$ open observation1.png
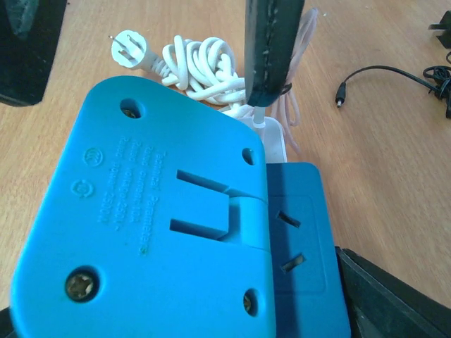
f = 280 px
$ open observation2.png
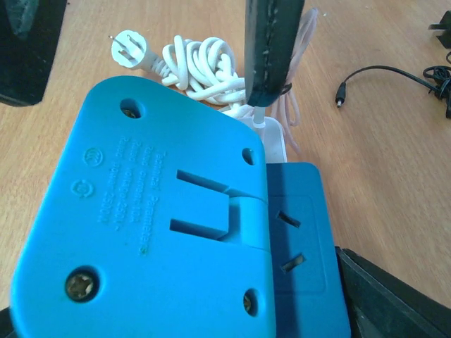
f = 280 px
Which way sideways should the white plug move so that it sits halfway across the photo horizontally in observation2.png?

right

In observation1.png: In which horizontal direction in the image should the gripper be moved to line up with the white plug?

left

